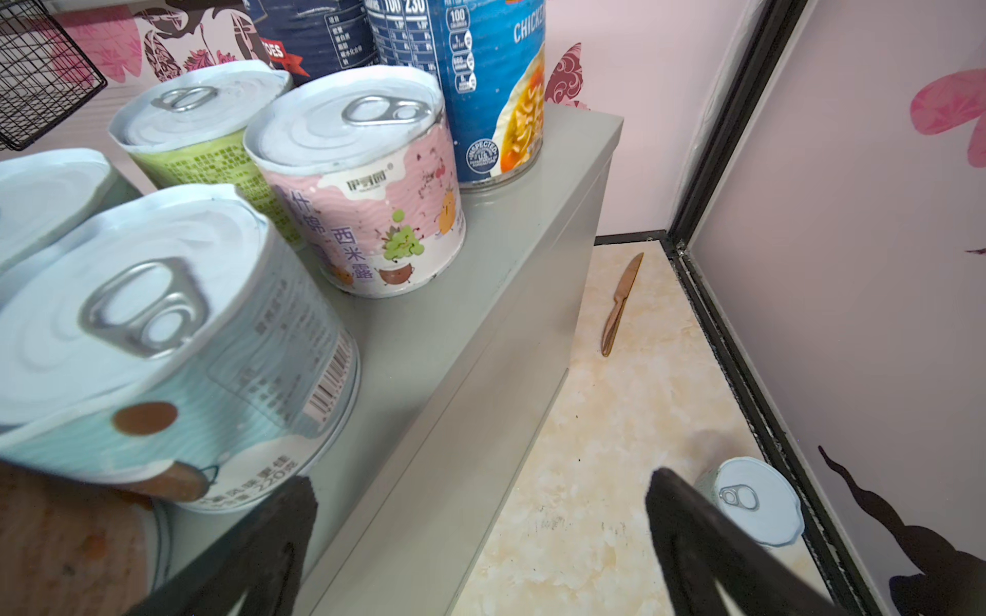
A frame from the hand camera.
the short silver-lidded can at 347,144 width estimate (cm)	6.5
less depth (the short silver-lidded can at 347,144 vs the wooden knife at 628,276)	short silver-lidded can
